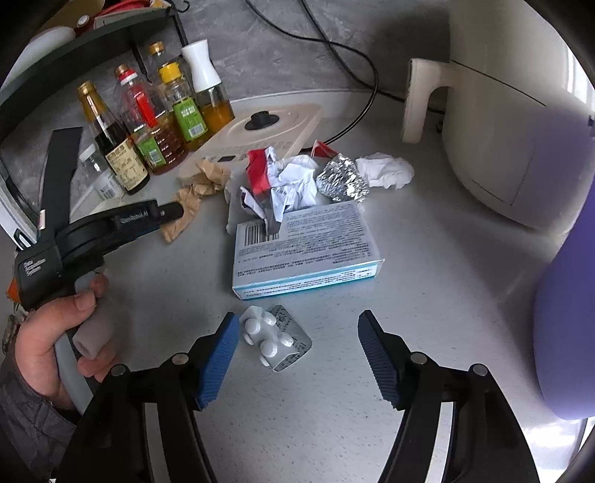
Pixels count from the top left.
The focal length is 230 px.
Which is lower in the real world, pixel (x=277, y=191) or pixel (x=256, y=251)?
It's pixel (x=256, y=251).
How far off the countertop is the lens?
It's 15.2 cm up.
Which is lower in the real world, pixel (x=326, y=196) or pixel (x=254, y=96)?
Pixel (x=326, y=196) is lower.
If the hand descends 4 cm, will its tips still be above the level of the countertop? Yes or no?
No.
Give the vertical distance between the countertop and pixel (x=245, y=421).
Its height is 0.0 cm.
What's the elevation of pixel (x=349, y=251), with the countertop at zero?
Its height is 2.2 cm.
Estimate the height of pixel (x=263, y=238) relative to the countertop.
It's 2.2 cm up.
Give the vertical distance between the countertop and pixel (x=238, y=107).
It's 3.5 cm up.
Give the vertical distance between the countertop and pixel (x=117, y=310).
It's 0.0 cm up.
